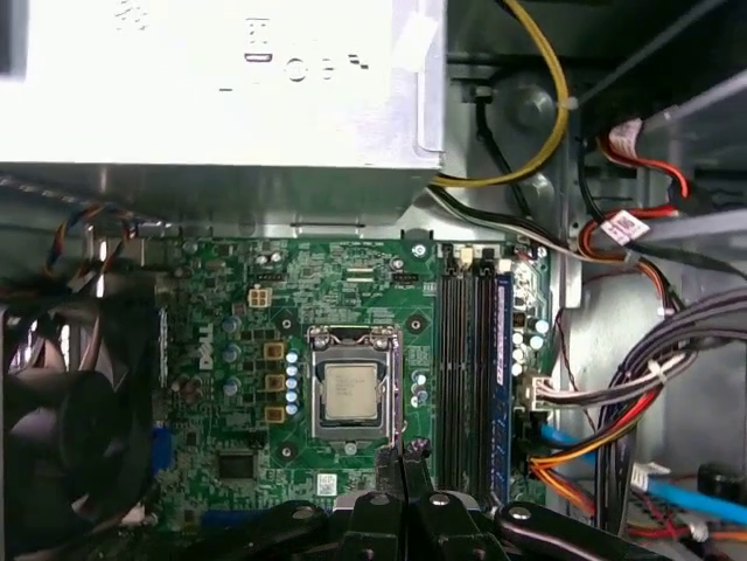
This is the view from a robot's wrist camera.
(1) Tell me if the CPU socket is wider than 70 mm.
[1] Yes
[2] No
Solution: [2]
